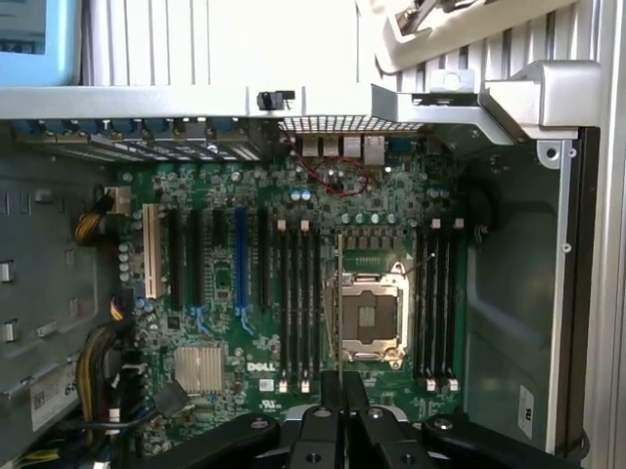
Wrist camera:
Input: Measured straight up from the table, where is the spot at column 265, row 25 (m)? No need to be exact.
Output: 0.00
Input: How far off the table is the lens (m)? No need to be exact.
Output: 0.37
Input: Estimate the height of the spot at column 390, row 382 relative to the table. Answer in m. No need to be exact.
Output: 0.02
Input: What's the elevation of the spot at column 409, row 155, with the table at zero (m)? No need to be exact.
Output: 0.02
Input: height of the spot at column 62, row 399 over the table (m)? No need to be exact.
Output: 0.09
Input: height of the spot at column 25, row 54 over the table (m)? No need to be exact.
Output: 0.03
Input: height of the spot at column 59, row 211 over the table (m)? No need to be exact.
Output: 0.09
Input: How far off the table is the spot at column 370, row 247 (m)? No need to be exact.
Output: 0.02
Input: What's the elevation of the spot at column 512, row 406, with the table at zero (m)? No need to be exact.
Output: 0.11
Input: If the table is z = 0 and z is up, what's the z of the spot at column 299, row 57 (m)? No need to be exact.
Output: 0.00
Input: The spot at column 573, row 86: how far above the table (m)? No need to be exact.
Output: 0.17
